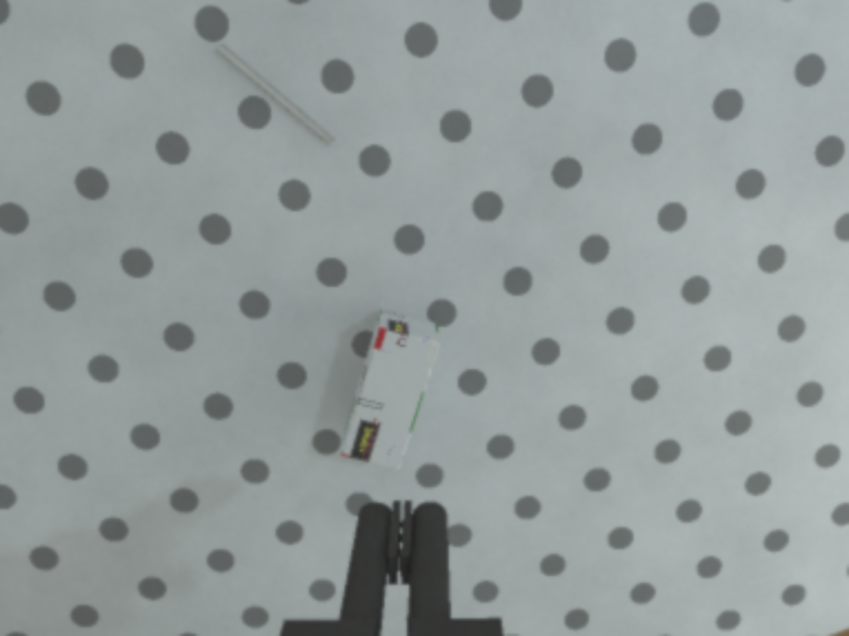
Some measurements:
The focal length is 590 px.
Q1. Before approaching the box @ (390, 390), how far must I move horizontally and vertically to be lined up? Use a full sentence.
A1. Centering the claw on the box @ (390, 390) means moving it 0.4 in to the left and 0.1 in up.

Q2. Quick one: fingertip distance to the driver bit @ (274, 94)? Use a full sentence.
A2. From the end effector fingertips to the driver bit @ (274, 94) it is 6.5 in.

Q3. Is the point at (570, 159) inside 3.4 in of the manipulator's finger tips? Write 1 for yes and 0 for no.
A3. 0

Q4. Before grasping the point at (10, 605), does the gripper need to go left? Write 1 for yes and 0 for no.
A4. 1

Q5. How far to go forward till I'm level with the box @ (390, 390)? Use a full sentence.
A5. The axial distance from the jaws to the box @ (390, 390) is 3.0 in.

